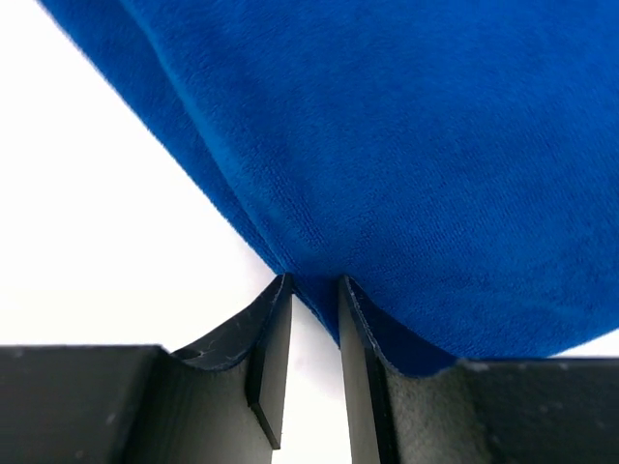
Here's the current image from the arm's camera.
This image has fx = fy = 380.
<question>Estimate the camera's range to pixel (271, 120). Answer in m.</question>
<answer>0.186</answer>
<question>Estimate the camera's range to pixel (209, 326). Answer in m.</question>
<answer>0.172</answer>
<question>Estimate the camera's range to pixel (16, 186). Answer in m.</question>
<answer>0.158</answer>
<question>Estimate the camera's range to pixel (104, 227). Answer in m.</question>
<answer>0.160</answer>
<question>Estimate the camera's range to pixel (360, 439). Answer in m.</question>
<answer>0.084</answer>
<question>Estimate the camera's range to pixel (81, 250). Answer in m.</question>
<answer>0.165</answer>
